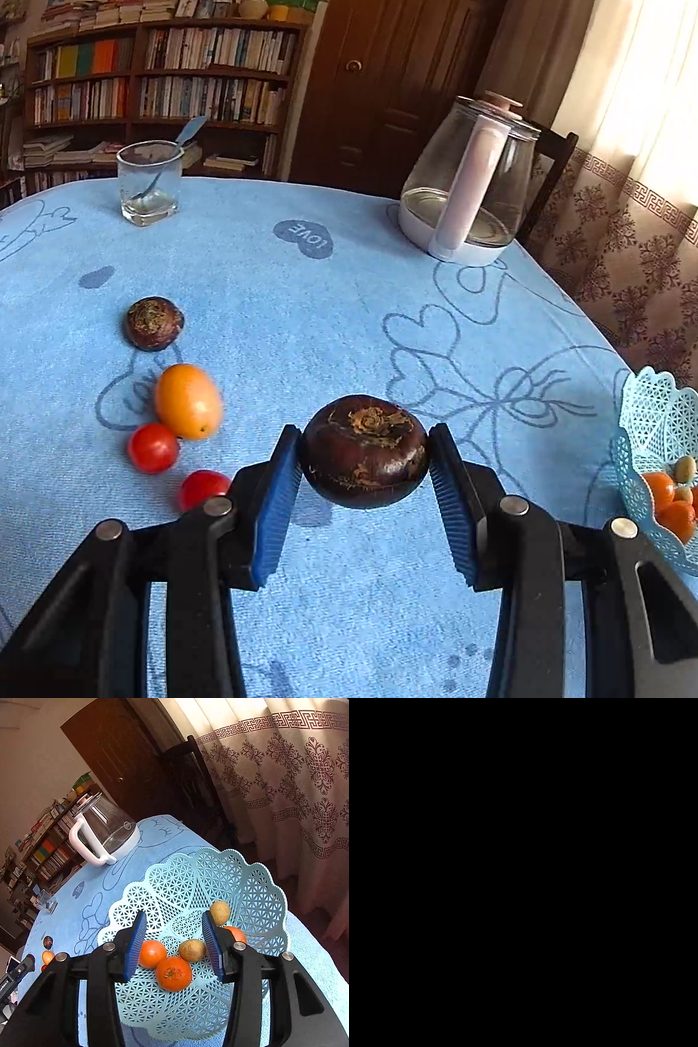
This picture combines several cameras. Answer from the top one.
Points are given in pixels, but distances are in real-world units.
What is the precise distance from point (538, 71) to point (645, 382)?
1.52 meters

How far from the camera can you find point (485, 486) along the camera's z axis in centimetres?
8.5

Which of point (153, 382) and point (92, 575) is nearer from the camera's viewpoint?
point (92, 575)

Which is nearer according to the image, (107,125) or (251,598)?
(251,598)

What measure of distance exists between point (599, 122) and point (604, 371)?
1003 mm

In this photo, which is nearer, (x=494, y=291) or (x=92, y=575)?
(x=92, y=575)

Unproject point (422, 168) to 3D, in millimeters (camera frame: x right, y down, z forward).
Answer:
(88, -220, 418)

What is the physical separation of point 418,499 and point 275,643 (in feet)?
0.37

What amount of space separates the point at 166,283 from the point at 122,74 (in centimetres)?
186.1

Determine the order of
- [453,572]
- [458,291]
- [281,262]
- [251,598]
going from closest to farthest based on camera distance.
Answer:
[251,598], [453,572], [281,262], [458,291]

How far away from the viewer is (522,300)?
38.9 centimetres

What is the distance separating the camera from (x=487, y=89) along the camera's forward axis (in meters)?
1.29

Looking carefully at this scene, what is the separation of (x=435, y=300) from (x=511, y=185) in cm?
18.1

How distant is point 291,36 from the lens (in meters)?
1.23

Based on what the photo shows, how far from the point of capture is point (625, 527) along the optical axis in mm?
60

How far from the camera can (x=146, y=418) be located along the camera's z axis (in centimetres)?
19.7

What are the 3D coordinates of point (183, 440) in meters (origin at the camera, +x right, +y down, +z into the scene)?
(-0.093, 0.052, 0.195)

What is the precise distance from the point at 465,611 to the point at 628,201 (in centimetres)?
96.1

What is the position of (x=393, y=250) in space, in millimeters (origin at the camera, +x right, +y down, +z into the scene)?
(49, -109, 406)

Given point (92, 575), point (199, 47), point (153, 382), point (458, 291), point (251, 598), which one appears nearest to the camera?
point (92, 575)

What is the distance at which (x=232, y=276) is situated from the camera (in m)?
0.31

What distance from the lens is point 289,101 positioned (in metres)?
1.47

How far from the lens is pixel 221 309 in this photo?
275mm
